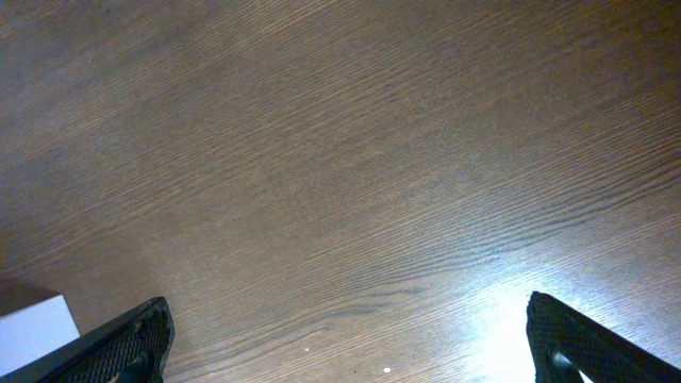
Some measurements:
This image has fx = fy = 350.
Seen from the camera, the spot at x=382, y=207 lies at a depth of 31.9 centimeters.
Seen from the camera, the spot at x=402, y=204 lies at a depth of 31.7 centimeters.
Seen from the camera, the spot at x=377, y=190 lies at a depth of 31.8 centimeters.
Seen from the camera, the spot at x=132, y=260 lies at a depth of 33.8 centimeters.
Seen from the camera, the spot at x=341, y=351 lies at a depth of 33.1 centimeters.
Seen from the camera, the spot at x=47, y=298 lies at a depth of 34.6 centimeters.
